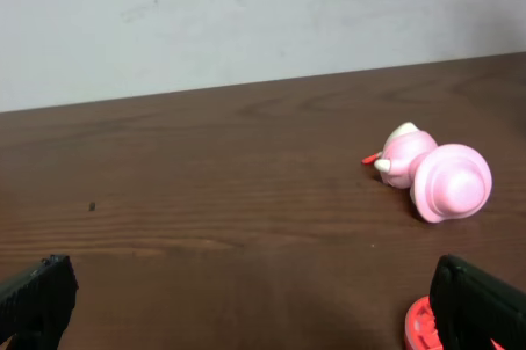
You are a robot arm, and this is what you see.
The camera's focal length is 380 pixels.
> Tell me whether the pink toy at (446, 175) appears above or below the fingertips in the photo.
above
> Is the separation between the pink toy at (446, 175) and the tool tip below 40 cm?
yes
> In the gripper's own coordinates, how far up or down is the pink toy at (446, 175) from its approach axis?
down by 8.0 cm
